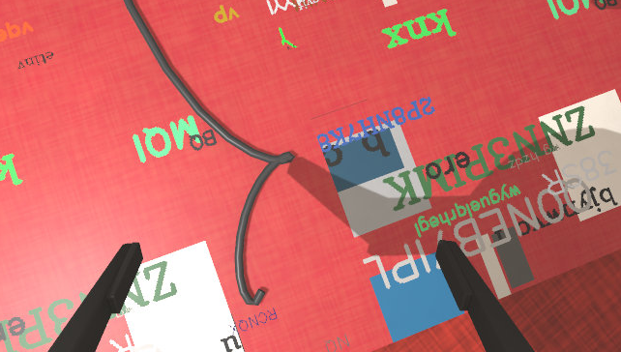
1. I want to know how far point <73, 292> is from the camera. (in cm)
The depth is 22.7cm.
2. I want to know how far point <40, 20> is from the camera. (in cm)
The depth is 23.3cm.
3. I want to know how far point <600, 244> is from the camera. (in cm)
The depth is 26.6cm.
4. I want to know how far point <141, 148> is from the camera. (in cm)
The depth is 23.6cm.
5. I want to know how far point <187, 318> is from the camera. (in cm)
The depth is 23.3cm.
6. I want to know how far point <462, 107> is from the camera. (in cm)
The depth is 26.1cm.
